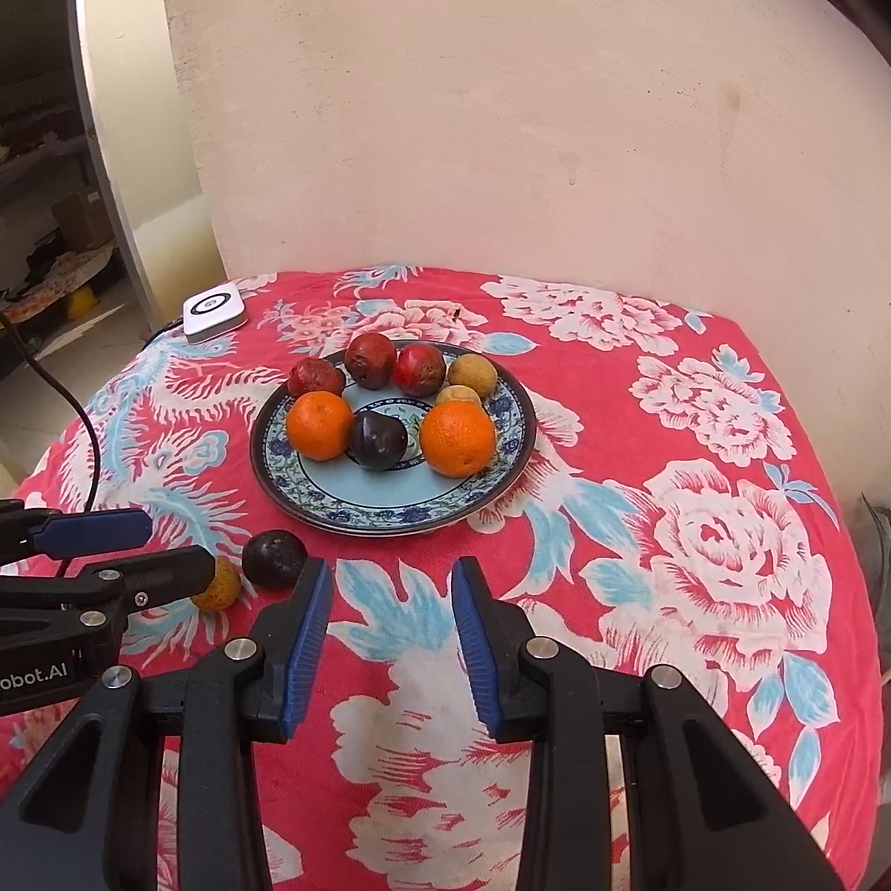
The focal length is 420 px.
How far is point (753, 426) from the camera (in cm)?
20.4
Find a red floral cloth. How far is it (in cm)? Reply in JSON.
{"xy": [701, 548], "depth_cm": 15.5}
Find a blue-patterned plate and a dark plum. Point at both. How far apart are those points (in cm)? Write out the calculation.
Blue-patterned plate: at (386, 504), depth ≈ 19.1 cm
Dark plum: at (378, 441), depth ≈ 19.3 cm
Offset across the image ≈ 2.9 cm
Depth offset = 19.3 - 19.1 = 0.2 cm
Total distance = sqrt(offset across the image^2 + depth offset^2) = sqrt(2.9^2 + 0.2^2) = 2.9 cm
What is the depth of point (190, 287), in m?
1.38
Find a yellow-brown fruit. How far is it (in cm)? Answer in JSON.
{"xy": [221, 587], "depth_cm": 15.4}
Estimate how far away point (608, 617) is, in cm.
14.2
